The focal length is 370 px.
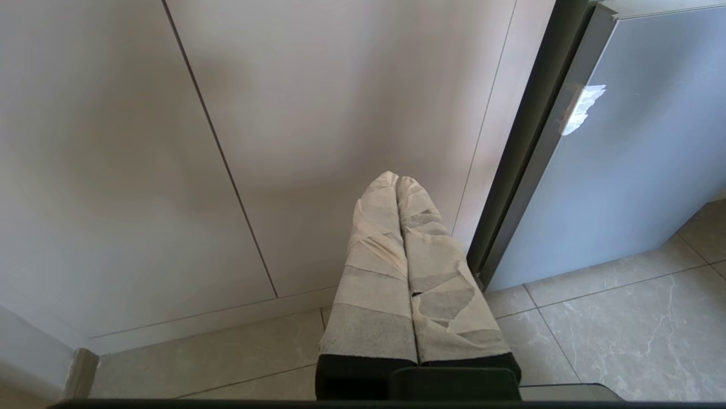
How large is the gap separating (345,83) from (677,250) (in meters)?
1.229

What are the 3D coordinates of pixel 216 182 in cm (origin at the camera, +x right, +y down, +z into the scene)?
(-23.3, -4.1, 60.5)

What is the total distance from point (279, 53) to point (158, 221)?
364 millimetres

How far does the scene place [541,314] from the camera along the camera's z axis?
102.2 cm

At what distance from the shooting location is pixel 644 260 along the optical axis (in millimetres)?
1128

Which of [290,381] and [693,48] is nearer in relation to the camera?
[693,48]

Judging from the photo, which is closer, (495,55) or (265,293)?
(495,55)

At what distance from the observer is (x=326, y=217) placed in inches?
29.21

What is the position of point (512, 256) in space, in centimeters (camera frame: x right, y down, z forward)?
(37.3, 12.1, 90.8)

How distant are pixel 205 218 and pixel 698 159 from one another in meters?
1.009

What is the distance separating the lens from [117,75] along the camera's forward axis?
17.55 inches

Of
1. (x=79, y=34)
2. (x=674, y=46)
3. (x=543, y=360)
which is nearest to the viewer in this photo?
(x=79, y=34)

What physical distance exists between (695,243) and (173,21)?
4.958 ft

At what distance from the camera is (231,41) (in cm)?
44.9

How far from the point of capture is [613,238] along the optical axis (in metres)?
0.978

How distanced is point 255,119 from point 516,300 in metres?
0.879

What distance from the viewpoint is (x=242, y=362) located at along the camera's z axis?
0.940 m

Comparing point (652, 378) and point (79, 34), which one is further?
point (652, 378)

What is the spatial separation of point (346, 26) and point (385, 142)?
8.31 inches

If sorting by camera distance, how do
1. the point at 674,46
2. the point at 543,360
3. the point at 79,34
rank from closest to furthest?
the point at 79,34
the point at 674,46
the point at 543,360

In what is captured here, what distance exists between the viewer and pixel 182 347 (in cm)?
96.2

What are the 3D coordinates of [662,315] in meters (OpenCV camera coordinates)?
(0.839, 0.301, 1.017)

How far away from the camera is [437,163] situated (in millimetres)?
710
